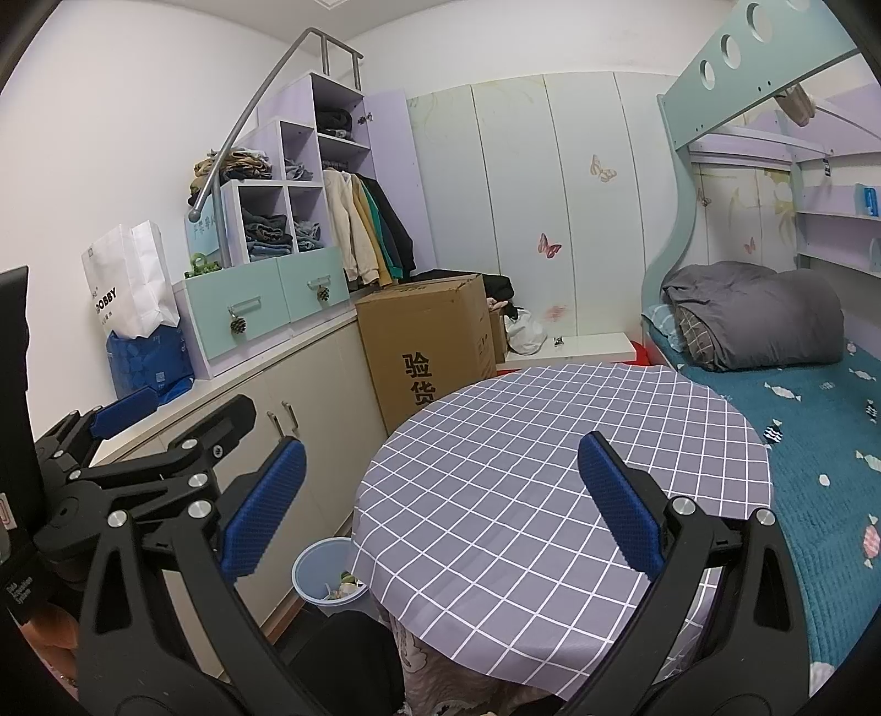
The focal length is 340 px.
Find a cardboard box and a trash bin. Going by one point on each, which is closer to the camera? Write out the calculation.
Cardboard box: at (496, 321), depth ≈ 157.5 cm
Trash bin: at (319, 568), depth ≈ 80.9 cm
Depths: 80.9 < 157.5
Answer: trash bin
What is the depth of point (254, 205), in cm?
110.6
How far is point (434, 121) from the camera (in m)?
1.624
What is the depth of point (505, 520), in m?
0.323
